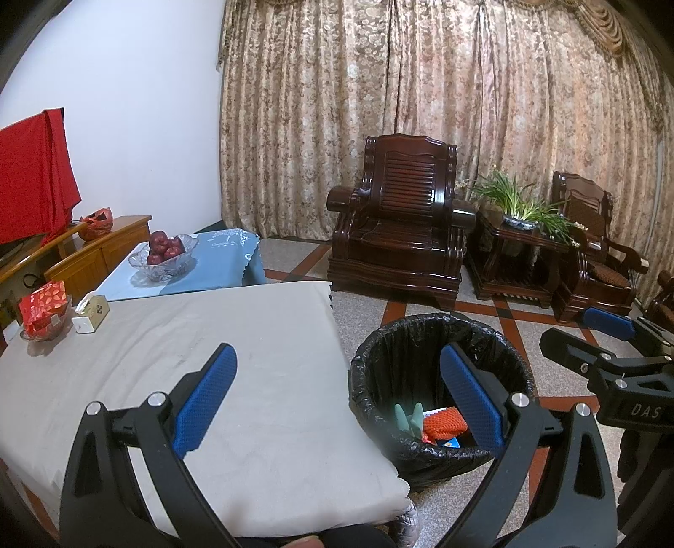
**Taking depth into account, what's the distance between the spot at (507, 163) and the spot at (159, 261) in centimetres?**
approx. 227.1 cm

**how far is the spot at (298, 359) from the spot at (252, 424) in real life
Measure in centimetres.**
approx. 16.2 cm

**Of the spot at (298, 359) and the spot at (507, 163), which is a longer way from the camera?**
the spot at (507, 163)

